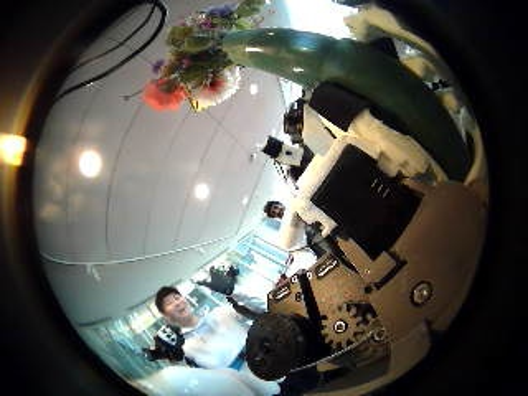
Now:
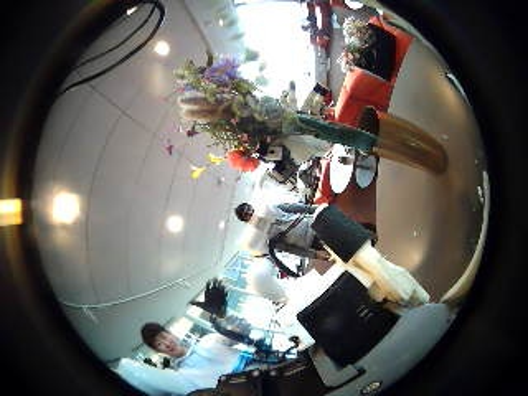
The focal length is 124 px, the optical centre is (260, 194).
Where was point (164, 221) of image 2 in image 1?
[192, 187]
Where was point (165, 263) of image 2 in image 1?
[186, 227]
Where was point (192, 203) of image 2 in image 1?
[222, 174]
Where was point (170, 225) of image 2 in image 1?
[198, 191]
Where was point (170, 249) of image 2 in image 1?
[193, 215]
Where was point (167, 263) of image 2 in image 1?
[187, 227]
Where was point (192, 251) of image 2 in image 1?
[213, 220]
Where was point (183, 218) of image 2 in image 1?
[211, 187]
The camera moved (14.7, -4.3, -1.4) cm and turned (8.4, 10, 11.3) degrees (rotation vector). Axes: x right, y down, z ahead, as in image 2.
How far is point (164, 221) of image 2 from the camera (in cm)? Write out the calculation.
Same point in image 1: (192, 187)
Lens distortion: too large to triangulate
Depth ≈ 168.4 cm
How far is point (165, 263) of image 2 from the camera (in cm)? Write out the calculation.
Same point in image 1: (186, 227)
Lens distortion: too large to triangulate
Depth ≈ 166.5 cm
